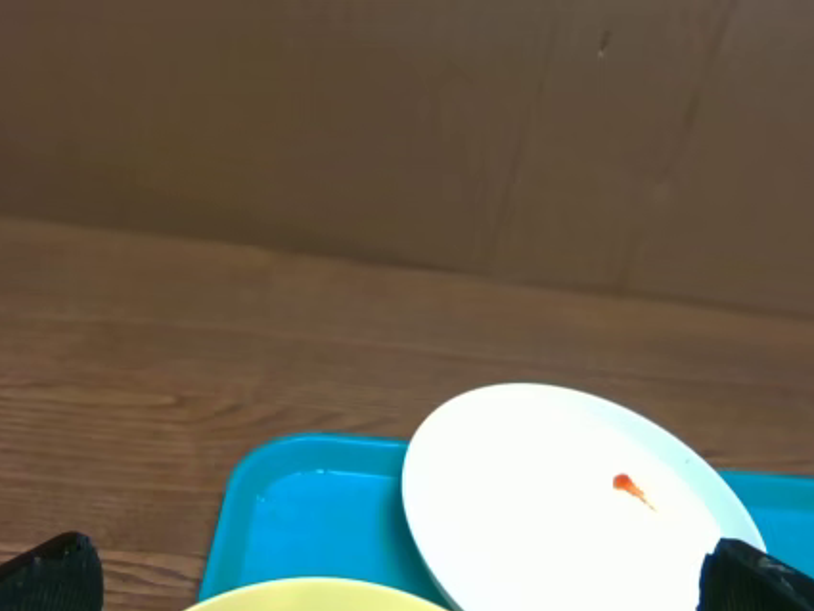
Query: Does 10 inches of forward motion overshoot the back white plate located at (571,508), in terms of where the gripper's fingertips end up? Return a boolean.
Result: True
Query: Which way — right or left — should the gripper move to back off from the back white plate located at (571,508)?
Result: Left.
